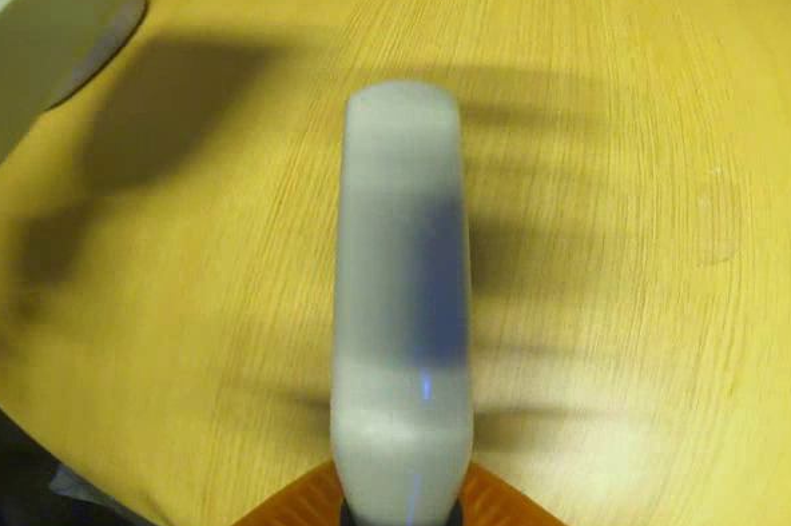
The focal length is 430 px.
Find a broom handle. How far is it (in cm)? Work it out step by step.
Location: (400, 325)
Endpoints: (332, 416), (472, 416)
Span in the image = 472 - 332 = 140 px
Physical span ~ 3.5 cm
Distance from the camera = focal length * physical span / span in the image = 430 * 3.5 / 140 = 10.8 cm
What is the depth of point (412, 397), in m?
0.100
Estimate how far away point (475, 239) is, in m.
0.187
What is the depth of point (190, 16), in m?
0.265
